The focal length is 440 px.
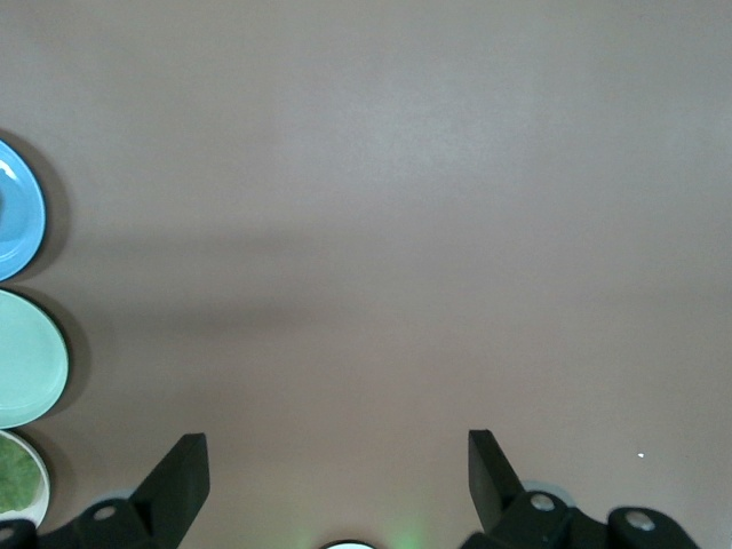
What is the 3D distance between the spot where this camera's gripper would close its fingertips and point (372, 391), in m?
0.493

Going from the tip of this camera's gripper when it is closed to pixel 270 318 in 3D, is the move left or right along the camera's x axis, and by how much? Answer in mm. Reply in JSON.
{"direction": "left", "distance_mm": 125}

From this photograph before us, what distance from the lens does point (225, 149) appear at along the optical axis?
55.6 centimetres

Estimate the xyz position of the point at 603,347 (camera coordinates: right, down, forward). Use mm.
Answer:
(348, 105, 653)

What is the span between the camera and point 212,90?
54.0 centimetres

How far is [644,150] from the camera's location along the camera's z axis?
0.592m

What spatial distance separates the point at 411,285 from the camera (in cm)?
61.2

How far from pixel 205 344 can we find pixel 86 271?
0.181 m

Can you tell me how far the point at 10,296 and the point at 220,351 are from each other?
270mm

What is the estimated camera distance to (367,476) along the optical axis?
67.6cm

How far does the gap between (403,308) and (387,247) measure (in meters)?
0.089

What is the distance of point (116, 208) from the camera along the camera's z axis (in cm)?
56.4

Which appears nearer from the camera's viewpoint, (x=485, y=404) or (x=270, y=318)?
(x=270, y=318)

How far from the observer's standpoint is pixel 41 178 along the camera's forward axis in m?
0.549

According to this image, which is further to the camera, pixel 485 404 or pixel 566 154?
pixel 485 404

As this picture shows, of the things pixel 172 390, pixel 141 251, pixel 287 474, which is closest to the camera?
pixel 141 251

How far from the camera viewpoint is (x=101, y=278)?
1.909 feet

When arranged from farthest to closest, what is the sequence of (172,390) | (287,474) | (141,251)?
(287,474), (172,390), (141,251)

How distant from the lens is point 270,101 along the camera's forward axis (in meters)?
0.547

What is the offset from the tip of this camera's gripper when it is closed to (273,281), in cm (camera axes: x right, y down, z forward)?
(-11.7, -5.2, 43.5)

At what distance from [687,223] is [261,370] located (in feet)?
2.091

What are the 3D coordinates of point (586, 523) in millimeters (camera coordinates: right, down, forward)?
(52, 59, 104)

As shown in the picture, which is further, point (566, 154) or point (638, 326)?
point (638, 326)

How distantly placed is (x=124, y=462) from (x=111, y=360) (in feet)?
0.528

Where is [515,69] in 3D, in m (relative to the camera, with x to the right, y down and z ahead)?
(0.186, -0.263, 0.557)

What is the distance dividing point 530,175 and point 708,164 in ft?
0.827

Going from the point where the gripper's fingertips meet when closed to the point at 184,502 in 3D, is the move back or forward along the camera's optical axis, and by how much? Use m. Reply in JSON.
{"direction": "back", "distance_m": 0.034}
